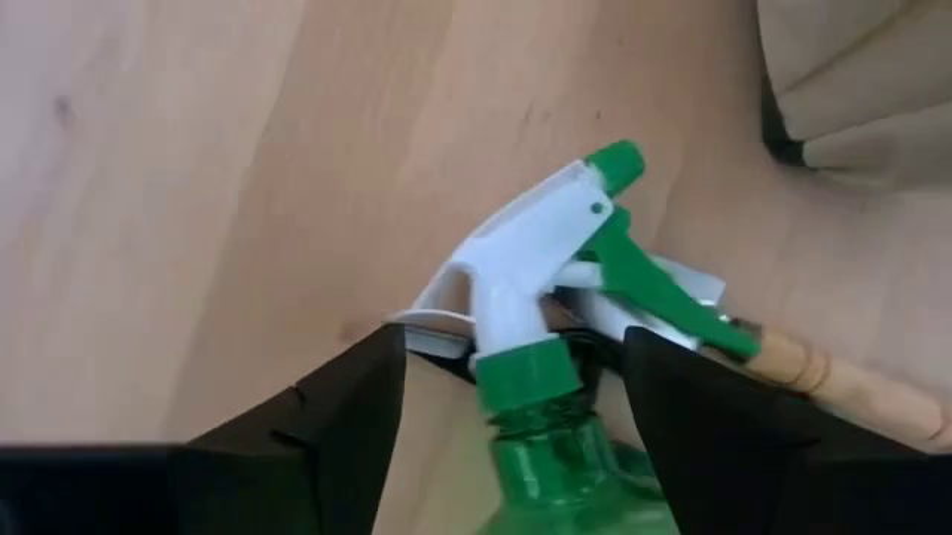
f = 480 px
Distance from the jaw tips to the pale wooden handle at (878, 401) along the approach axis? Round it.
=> 5 cm
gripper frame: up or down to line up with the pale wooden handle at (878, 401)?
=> down
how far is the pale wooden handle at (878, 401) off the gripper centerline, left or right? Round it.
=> right by 14 cm
